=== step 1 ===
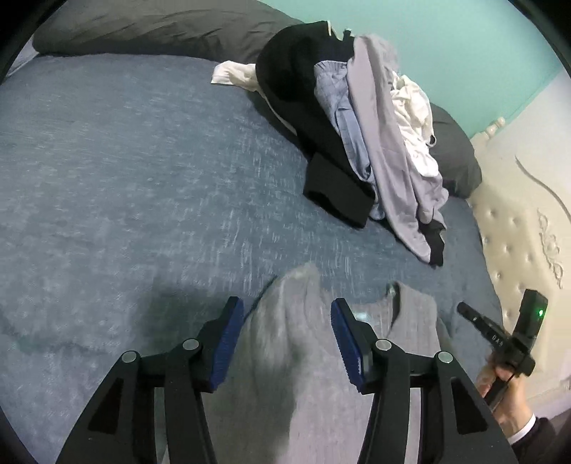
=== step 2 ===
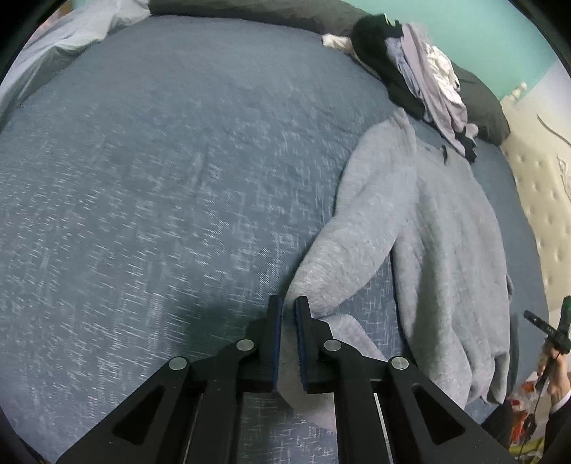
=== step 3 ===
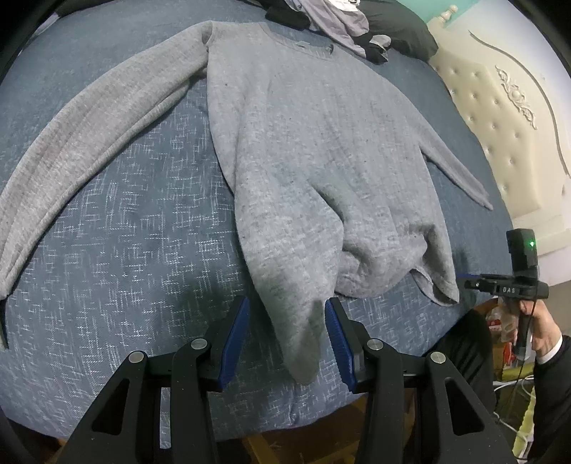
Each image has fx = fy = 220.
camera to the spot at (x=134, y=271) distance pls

15.1 cm

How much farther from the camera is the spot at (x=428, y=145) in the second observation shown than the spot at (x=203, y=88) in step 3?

19.0 cm

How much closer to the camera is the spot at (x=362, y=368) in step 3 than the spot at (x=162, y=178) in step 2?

11.8 cm

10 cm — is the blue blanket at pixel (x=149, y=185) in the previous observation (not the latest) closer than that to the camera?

nope

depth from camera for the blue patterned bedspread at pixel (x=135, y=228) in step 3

15.9 cm

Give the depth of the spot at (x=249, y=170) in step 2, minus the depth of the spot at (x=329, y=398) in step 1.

6.1 cm

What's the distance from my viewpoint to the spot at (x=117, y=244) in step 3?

14.7 cm

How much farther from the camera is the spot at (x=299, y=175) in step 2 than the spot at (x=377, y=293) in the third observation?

4.3 cm

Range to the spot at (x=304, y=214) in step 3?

16.2 cm

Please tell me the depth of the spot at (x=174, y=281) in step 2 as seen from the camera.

16.5 cm

